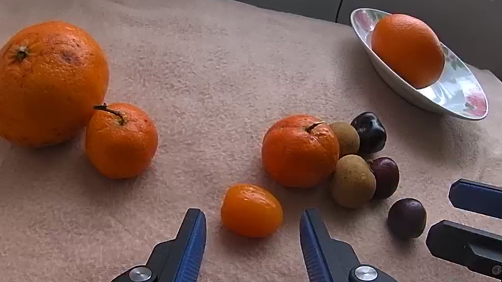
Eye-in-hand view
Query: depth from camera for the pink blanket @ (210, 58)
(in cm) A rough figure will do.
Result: 22
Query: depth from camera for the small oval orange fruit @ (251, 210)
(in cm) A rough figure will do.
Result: 13
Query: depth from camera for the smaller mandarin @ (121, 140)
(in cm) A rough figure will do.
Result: 13
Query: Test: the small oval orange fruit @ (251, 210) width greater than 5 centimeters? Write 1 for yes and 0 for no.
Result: 0
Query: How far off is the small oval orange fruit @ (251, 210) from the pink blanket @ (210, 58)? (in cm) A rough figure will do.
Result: 13
